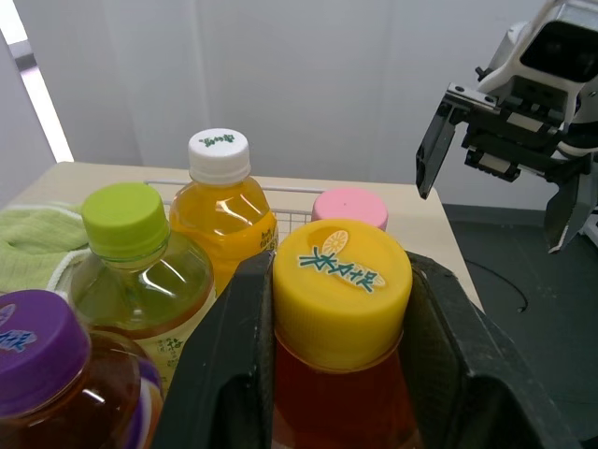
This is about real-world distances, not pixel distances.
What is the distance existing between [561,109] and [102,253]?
0.822 ft

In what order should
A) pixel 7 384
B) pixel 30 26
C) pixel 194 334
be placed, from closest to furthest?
pixel 194 334 < pixel 7 384 < pixel 30 26

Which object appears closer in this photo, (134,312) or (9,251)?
(134,312)

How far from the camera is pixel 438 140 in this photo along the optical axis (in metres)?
0.227

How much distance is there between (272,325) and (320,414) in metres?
0.027

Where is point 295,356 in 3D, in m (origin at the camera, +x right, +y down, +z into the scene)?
(-0.001, 0.029, 0.082)

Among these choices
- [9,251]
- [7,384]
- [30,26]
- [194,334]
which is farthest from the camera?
[30,26]

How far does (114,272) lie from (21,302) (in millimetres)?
49

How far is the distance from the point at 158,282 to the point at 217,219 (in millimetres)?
63

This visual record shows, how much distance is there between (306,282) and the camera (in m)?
0.077

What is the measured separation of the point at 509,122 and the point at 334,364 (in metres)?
0.208

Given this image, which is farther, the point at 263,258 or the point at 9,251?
the point at 9,251

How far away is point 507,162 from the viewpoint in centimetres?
23.7

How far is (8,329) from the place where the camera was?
0.337ft

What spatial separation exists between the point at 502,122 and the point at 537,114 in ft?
0.061

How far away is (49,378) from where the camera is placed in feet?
0.334

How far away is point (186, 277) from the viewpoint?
16.8 cm

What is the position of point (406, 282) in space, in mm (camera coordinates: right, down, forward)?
(22, 12, 77)

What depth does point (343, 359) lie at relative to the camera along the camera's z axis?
0.078 meters

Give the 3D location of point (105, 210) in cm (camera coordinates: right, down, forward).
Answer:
(-7.6, -0.6, 14.1)

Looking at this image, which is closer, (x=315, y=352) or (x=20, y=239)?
(x=315, y=352)

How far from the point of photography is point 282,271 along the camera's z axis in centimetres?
8.0

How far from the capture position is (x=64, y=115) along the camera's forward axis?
0.850m
